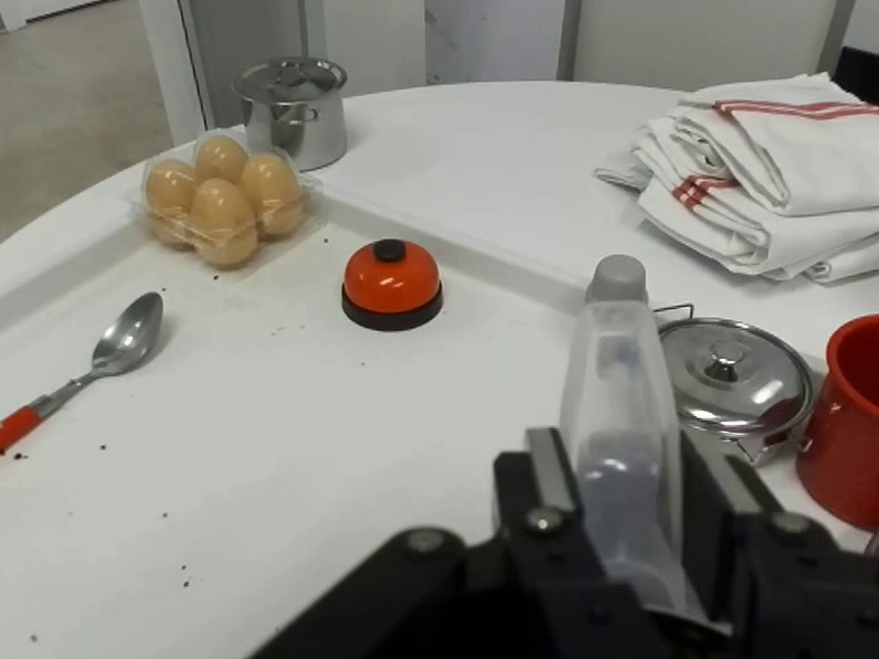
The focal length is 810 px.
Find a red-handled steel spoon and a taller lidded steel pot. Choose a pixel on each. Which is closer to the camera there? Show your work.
Red-handled steel spoon: pixel (46, 405), depth: about 48.6 cm
Taller lidded steel pot: pixel (306, 127), depth: about 68.7 cm
Compare the depths: 48.6 < 68.7
Closer to the camera: red-handled steel spoon
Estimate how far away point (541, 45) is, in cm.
119.8
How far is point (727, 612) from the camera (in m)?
0.13
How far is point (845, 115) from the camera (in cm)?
61.4
